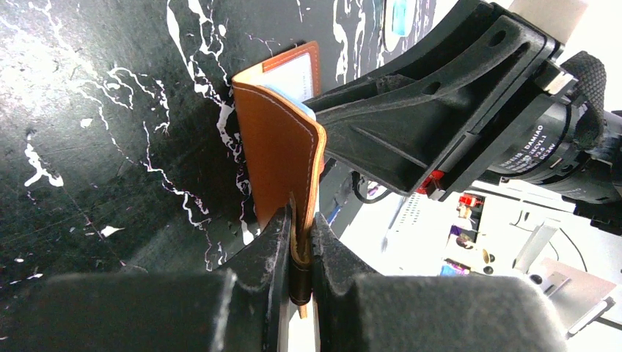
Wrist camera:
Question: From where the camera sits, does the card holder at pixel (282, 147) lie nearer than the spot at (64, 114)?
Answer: no

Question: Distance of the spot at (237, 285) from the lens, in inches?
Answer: 1.5

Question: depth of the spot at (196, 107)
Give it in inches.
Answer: 5.7

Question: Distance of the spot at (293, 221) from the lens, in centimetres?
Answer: 13.3

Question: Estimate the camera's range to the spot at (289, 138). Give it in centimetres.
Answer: 13.4

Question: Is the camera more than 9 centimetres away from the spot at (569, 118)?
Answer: yes

